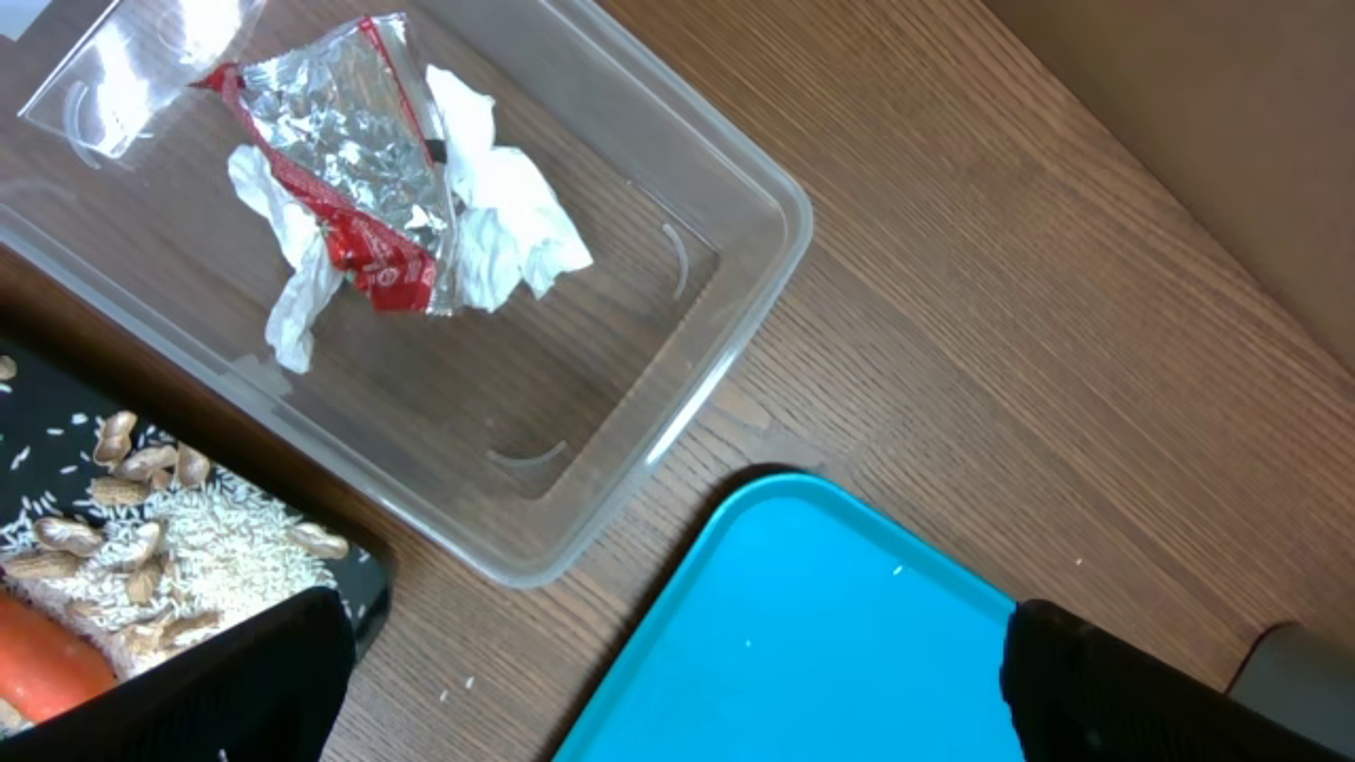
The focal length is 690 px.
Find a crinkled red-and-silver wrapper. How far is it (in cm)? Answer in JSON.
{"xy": [331, 106], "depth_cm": 27.1}
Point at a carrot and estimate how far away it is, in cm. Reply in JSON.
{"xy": [53, 667], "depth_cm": 28.4}
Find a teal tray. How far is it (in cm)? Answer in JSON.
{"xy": [811, 652], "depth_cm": 36.5}
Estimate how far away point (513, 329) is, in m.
0.340
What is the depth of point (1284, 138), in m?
0.332
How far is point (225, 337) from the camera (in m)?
0.319
